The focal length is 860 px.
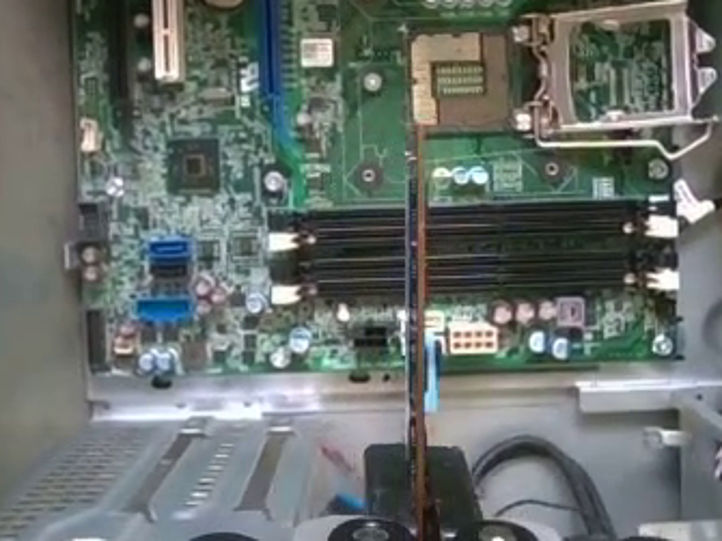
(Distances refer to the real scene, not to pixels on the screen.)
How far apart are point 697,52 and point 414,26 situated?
110 mm

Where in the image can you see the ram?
(417, 248)

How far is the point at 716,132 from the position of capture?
0.325 m

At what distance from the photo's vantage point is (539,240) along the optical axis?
1.133 feet

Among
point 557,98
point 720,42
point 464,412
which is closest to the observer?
point 720,42

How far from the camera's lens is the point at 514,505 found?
1.228 feet

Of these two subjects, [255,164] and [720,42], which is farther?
[255,164]

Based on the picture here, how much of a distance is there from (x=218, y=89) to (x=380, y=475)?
0.739ft

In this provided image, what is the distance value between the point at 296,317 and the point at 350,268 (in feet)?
0.102

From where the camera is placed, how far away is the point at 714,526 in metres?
0.317

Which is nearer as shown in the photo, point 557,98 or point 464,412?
point 557,98

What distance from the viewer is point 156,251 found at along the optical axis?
0.346m

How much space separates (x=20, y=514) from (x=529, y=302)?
0.199m

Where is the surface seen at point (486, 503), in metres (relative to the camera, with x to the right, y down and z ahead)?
(0.054, 0.100, 0.376)

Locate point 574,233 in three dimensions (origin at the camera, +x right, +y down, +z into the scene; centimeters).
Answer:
(8.6, -1.5, 34.5)

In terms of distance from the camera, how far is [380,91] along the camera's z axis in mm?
345

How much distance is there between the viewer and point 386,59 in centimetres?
34.4

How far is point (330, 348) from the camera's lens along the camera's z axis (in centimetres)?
35.6
